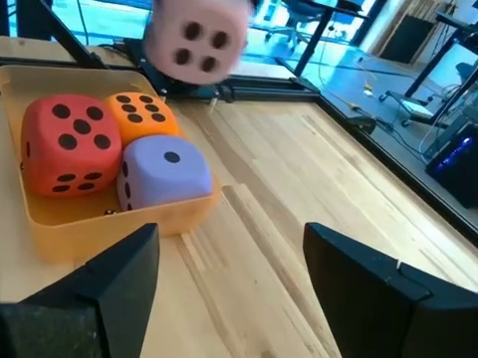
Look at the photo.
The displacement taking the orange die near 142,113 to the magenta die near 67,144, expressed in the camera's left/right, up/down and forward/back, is 56 mm left, 42 mm down and 67 mm back.
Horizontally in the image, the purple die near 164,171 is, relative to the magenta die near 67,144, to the right.
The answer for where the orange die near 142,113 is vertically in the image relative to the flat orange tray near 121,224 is up.
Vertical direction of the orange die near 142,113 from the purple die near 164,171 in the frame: up
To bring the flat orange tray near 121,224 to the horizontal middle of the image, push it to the right.
